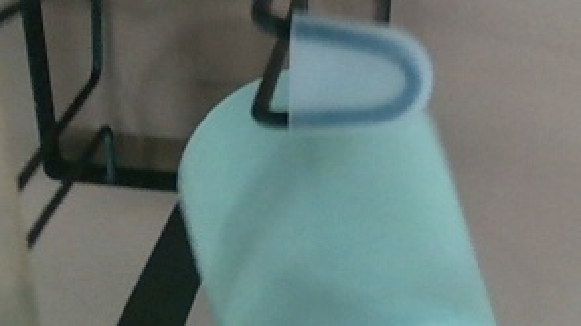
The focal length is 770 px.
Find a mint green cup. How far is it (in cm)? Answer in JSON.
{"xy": [342, 283], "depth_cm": 17.2}
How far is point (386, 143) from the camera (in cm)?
19.7
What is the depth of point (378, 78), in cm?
13.3
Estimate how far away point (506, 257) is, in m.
0.331
